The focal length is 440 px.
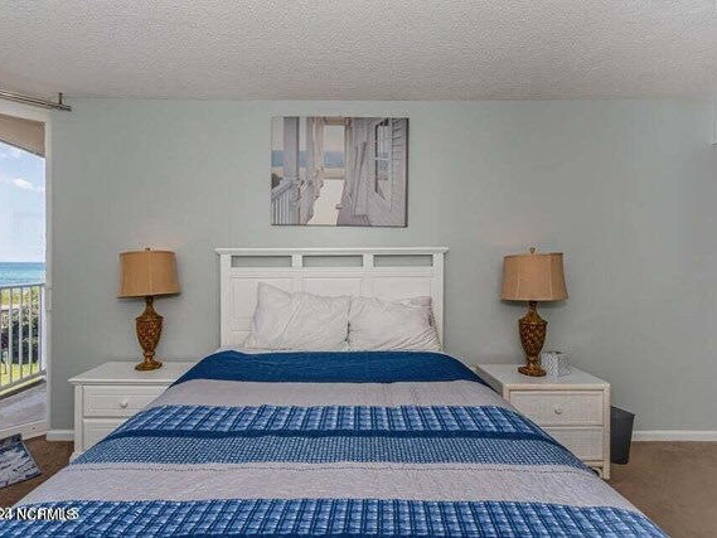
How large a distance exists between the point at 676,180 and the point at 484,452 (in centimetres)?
279

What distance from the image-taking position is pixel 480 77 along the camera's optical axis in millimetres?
2638

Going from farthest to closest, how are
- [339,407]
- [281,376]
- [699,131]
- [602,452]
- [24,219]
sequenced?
[24,219] > [699,131] > [602,452] > [281,376] > [339,407]

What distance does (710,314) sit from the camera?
2.97m

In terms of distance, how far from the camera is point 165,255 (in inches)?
110

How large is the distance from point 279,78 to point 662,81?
7.77ft

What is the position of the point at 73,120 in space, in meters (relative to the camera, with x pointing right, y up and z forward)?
(-1.93, 1.01, 3.02)

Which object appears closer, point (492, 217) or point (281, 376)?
point (281, 376)

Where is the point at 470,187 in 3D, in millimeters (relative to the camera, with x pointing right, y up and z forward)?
(778, 567, 3008)

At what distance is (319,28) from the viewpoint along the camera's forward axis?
6.99 feet

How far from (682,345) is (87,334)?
4.10 m

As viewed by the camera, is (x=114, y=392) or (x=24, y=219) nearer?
(x=114, y=392)

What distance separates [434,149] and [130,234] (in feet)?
7.11

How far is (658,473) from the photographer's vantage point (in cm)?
252

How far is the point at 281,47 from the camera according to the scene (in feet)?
7.60

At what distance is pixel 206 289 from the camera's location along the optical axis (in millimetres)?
3029

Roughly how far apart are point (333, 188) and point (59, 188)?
1856mm

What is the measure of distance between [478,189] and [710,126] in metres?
1.66

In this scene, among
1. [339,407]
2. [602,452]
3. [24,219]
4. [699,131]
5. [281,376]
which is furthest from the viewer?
[24,219]

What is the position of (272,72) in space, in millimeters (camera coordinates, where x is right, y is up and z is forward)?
(-507, 1168, 2613)

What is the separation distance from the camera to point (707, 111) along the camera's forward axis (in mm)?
2963

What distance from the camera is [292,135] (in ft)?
9.86
